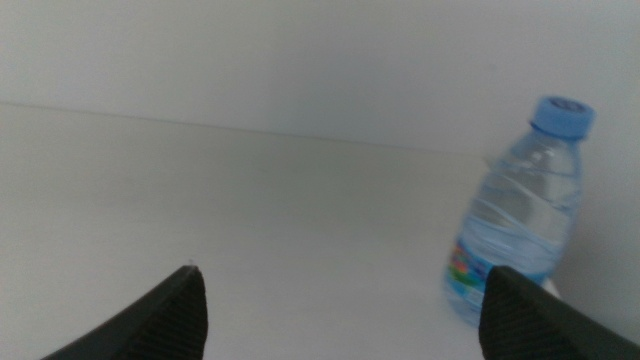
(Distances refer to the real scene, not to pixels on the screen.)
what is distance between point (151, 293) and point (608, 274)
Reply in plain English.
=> Estimated: 0.575 meters.
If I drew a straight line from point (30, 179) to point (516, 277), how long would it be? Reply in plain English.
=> roughly 0.464 meters
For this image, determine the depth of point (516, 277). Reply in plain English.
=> Roughly 0.106 meters.
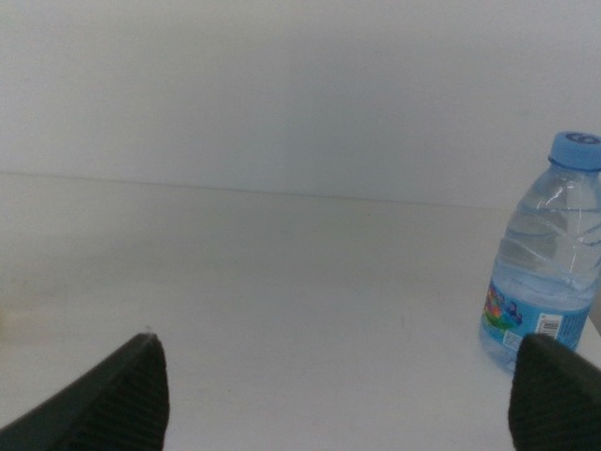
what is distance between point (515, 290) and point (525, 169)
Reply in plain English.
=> Estimated: 0.295 meters.
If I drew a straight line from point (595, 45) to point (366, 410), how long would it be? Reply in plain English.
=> roughly 0.433 meters
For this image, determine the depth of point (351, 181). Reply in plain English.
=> Roughly 0.637 meters.
